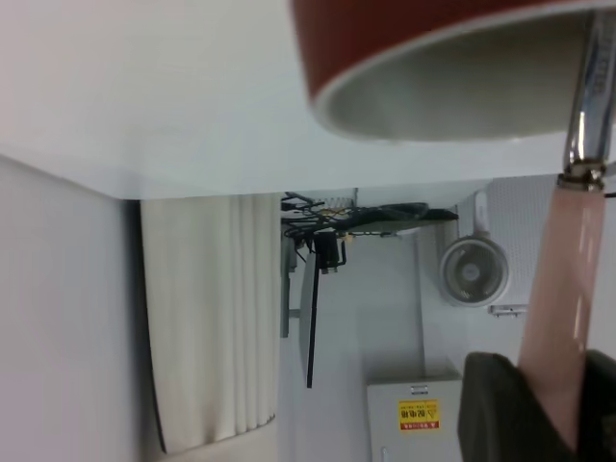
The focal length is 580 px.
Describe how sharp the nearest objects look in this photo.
The nearest objects look soft and somewhat blurry.

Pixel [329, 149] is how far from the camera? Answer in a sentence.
The depth of pixel [329, 149] is 513 millimeters.

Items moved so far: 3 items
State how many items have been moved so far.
3 items

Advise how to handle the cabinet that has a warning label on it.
Keep clear and leave it closed.

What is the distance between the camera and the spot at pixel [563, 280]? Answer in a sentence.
The estimated depth of the spot at pixel [563, 280] from the camera is 114 millimeters.

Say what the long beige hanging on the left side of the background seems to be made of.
Fabric

